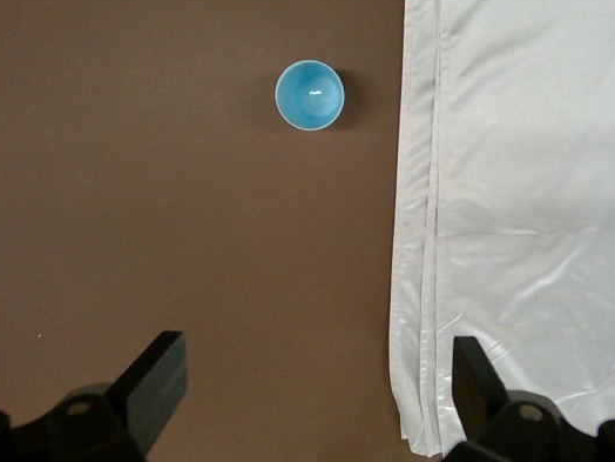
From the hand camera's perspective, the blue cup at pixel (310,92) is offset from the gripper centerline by 0.141 meters up.
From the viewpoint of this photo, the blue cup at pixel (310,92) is 0.561 meters away.
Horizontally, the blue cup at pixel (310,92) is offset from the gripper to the left.
